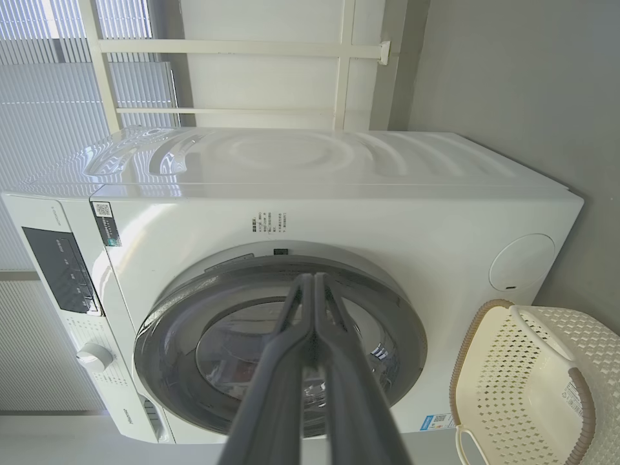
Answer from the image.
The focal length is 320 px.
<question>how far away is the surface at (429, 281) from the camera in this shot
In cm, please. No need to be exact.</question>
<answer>46 cm</answer>
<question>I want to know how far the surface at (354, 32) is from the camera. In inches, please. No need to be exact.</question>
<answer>35 in</answer>
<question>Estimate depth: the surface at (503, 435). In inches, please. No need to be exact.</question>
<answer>20 in</answer>
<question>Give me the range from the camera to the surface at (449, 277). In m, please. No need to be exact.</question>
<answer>0.46 m</answer>
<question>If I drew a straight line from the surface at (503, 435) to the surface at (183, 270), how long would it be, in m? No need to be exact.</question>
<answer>0.56 m</answer>
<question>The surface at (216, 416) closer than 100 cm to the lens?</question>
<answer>yes</answer>
